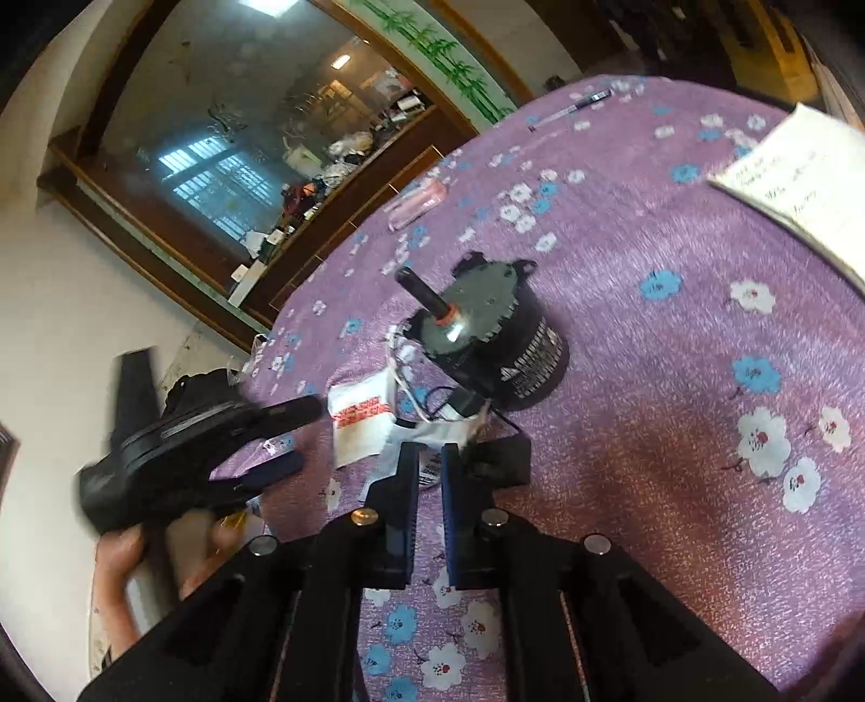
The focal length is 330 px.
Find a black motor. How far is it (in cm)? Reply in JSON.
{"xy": [486, 335], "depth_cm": 13.1}
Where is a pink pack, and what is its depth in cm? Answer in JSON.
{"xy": [416, 202], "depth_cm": 43.7}
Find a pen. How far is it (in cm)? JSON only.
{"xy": [570, 109], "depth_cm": 34.0}
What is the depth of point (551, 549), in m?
0.068
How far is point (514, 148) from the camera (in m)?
0.372
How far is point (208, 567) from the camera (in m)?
0.120
